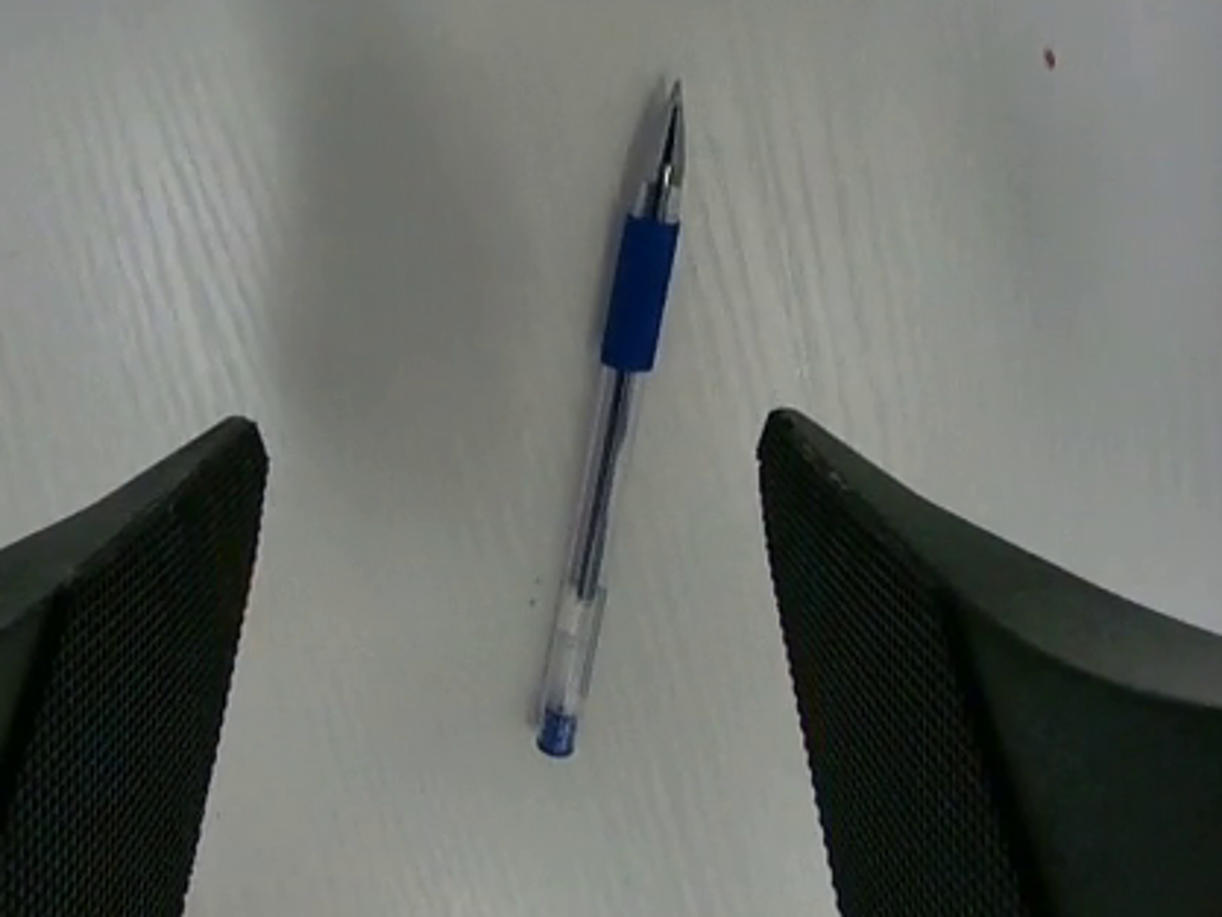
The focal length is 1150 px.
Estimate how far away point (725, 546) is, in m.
0.237
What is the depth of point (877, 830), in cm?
9.9
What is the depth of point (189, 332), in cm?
21.9
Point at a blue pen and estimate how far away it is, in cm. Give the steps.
Location: (652, 232)
Edges: (555, 753), (677, 82)
Size in the image = √((677 - 555)² + (753 - 82)²) = 682 px
Real size ≈ 13.9 cm
Depth = focal length × real size / size in the image = 1150 × 13.9 / 682 = 23.4 cm
